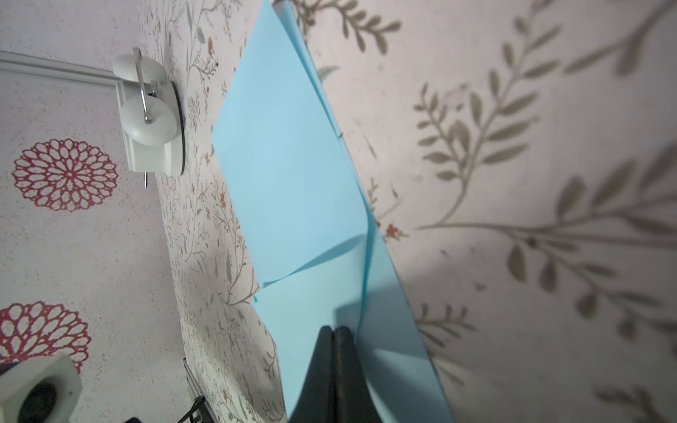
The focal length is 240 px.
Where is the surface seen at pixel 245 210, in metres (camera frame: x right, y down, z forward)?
(-0.062, 0.003, 0.158)

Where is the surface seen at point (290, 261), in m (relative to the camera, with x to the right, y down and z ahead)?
(-0.024, 0.027, 0.121)

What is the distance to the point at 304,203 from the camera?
0.106 metres

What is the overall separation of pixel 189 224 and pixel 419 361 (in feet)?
1.144

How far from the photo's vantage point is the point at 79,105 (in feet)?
1.983

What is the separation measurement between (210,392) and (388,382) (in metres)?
0.415

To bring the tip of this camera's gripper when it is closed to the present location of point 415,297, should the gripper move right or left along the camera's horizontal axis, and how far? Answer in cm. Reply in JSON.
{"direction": "right", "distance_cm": 2.4}

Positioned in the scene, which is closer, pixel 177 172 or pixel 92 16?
pixel 177 172

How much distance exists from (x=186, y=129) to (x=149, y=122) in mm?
35

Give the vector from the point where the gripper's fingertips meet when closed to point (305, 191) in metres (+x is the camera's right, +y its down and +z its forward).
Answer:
(-0.013, -0.056, 0.009)

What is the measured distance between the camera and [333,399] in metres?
0.069

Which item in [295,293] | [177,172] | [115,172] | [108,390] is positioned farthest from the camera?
[115,172]

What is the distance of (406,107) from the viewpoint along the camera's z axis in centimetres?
6.5

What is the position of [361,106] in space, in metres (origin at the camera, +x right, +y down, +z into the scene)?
(0.008, -0.030, 0.076)

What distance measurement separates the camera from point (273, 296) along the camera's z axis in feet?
0.466

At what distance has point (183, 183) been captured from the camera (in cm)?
33.4

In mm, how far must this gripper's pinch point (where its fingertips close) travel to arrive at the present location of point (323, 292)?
18

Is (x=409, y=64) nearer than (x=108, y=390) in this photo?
Yes

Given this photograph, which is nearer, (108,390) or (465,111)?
(465,111)

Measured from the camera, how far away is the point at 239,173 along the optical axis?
158 millimetres

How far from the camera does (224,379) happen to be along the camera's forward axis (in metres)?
0.283

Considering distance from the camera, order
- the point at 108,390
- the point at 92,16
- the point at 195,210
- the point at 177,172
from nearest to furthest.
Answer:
the point at 195,210 < the point at 177,172 < the point at 92,16 < the point at 108,390

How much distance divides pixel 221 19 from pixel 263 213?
12.4cm

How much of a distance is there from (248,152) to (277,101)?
0.044 meters

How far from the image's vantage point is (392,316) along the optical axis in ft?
0.252

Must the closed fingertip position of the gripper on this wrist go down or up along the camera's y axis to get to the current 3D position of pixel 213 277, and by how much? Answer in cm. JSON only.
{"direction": "down", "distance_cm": 2.4}

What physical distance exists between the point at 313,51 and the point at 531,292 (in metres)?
0.097
